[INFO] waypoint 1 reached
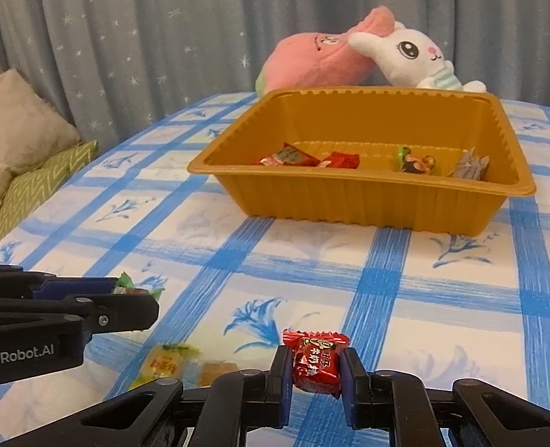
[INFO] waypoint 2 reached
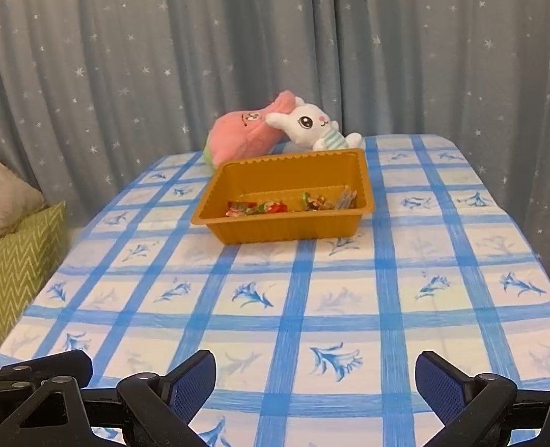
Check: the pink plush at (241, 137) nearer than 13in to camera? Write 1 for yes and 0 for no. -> 0
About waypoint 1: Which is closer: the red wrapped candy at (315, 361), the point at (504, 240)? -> The red wrapped candy at (315, 361).
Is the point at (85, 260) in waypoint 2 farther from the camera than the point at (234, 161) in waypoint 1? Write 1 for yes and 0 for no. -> 1
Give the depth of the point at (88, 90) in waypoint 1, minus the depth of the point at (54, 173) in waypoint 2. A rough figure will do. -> -7in.
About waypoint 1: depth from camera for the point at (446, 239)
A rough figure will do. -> 11in.
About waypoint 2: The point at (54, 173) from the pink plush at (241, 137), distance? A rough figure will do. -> 33in.
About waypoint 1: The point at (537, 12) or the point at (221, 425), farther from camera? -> The point at (537, 12).
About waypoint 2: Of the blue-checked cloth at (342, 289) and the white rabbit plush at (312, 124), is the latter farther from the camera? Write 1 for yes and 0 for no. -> 1
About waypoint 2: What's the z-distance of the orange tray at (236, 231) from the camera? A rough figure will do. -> 23in.
